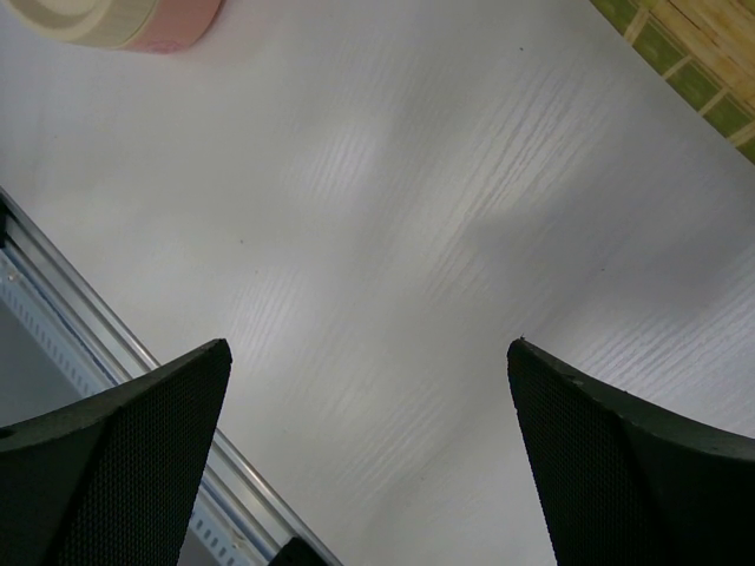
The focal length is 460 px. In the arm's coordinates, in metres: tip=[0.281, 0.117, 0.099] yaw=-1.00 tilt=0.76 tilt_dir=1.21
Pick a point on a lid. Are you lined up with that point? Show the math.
Lid: pixel (85, 22)
Spot straight below the gripper: (458, 285)
Offset right in the image ≈ -0.174 m
Offset up in the image ≈ 0.120 m
Image right, in the arm's axes = (cos(yaw), sin(yaw)) = (cos(-1.00), sin(-1.00)) = (0.540, -0.841)
Image up, in the arm's axes = (-sin(yaw), cos(yaw)) = (0.841, 0.540)
Move = offset right * image right + offset up * image up = -0.174 * (0.540, -0.841) + 0.120 * (0.841, 0.540) = (0.007, 0.211) m
Target = tip + move = (0.281, 0.117) + (0.007, 0.211) = (0.288, 0.328) m
Length of the move = sqrt(0.007^2 + 0.211^2) = 0.211 m
Lined up (within 0.02 m)? 0.211 >= 0.02, so no
